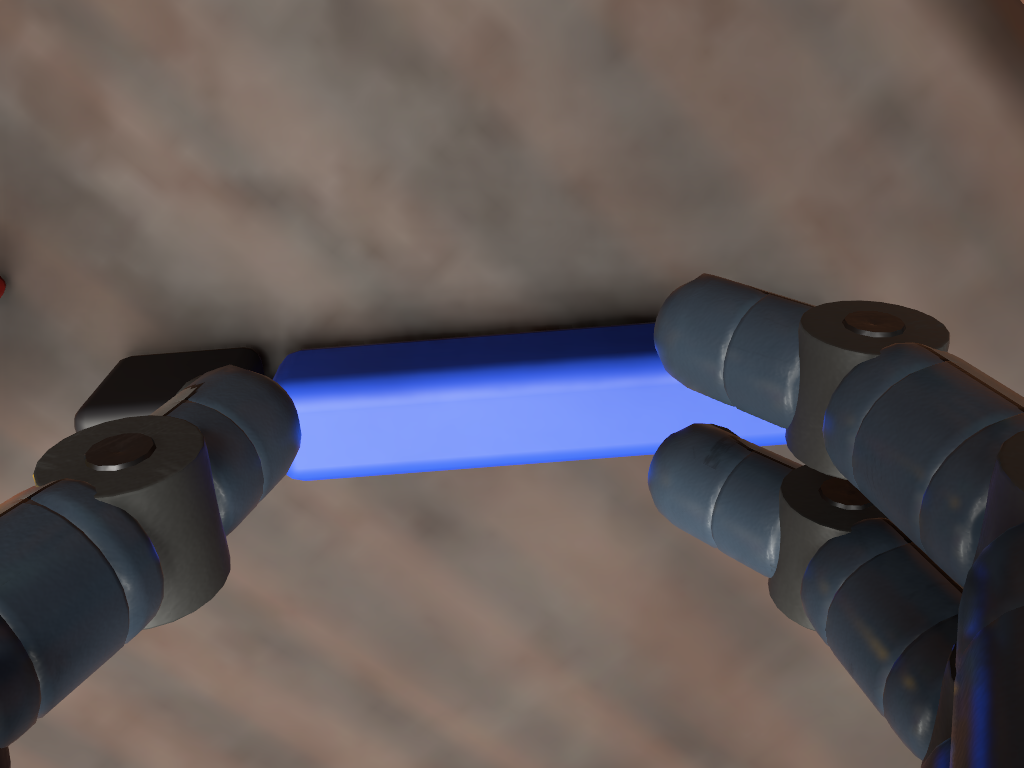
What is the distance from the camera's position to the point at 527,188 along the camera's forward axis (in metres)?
0.203

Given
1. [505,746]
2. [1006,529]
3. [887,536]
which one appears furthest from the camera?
[505,746]

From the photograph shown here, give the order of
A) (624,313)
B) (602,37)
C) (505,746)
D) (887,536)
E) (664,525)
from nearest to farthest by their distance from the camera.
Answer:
1. (887,536)
2. (602,37)
3. (624,313)
4. (664,525)
5. (505,746)

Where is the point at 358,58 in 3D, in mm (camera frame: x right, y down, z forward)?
(-32, -68, 189)

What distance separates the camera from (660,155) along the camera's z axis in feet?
0.657

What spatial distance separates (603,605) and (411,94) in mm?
149

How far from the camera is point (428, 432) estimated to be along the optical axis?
20.0 centimetres

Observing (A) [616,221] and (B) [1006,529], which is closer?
(B) [1006,529]

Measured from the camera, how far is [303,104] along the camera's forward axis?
7.60 inches

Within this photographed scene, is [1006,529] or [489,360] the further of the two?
[489,360]

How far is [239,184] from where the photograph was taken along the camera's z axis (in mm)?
200

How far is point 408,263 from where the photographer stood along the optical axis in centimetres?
21.0

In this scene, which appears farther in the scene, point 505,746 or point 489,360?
point 505,746

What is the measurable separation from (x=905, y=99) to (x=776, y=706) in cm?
18.1

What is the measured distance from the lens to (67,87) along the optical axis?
0.190 m

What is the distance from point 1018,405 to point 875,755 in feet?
0.806

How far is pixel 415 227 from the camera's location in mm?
206

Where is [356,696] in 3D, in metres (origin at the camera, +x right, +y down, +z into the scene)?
(-0.047, 0.094, 0.270)

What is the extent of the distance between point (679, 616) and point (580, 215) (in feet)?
0.404

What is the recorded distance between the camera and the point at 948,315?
22.0 cm

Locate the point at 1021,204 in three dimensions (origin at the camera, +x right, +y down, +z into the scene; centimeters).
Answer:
(11.7, -4.1, 20.8)

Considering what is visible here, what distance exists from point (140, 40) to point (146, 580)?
13.5cm

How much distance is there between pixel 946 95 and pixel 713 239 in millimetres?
58
